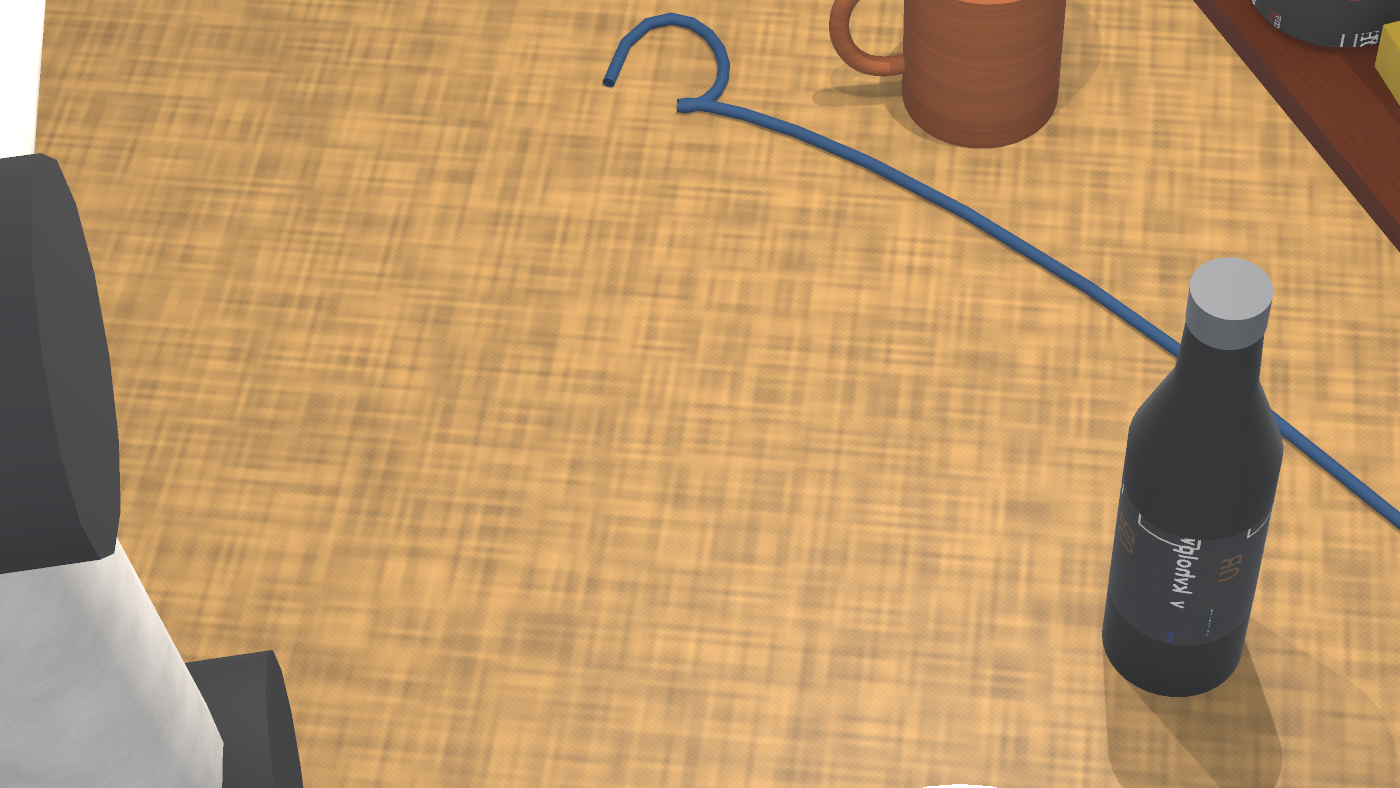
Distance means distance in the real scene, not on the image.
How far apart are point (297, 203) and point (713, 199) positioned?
205mm

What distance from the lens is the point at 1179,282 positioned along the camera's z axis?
130.8 centimetres

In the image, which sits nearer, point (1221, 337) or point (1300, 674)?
point (1221, 337)

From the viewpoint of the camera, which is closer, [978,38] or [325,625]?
[325,625]

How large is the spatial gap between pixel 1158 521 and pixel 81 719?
447 mm

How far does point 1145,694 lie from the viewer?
116.9 cm

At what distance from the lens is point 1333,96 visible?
135.7cm

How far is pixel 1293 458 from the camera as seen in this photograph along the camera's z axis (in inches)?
48.90

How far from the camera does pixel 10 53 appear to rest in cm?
75.9

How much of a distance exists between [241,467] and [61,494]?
62.1 centimetres

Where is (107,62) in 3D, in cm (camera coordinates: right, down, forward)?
(-30.6, -17.1, 142.9)

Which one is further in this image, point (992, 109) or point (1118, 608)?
point (992, 109)

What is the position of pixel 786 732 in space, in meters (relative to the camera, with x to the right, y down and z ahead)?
(0.036, 0.142, 1.165)

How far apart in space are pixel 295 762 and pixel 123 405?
11.52 inches

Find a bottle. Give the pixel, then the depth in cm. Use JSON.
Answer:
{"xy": [1196, 495], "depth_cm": 105.8}

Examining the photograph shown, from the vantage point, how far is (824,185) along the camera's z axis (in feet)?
4.448

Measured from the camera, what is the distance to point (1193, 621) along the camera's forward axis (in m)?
1.122

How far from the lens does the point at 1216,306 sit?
1.000m
